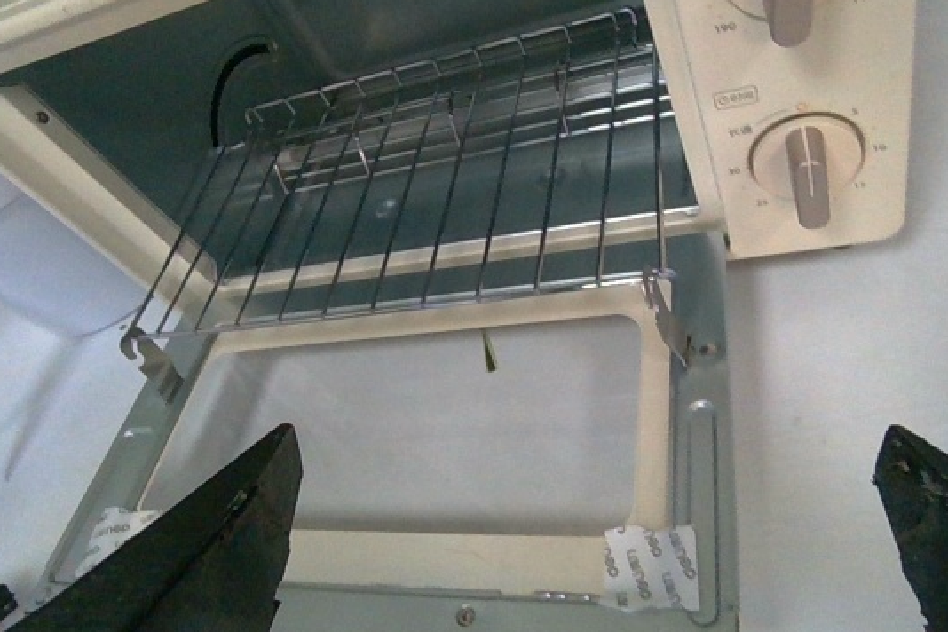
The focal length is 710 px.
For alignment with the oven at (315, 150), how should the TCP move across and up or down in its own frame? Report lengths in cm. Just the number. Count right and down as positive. -13.2, 7.6
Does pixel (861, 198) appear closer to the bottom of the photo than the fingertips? no
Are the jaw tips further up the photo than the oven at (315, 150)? no
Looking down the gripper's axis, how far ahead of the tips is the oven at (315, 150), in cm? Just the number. 33.9
